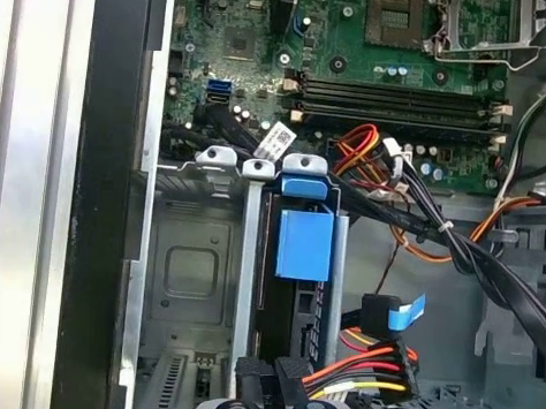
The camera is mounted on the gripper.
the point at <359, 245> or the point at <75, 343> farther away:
the point at <359, 245>
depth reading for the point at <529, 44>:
13 inches
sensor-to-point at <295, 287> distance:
7 inches
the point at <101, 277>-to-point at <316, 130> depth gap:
7 inches
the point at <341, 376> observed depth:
7 inches
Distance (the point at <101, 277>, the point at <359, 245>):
9 inches
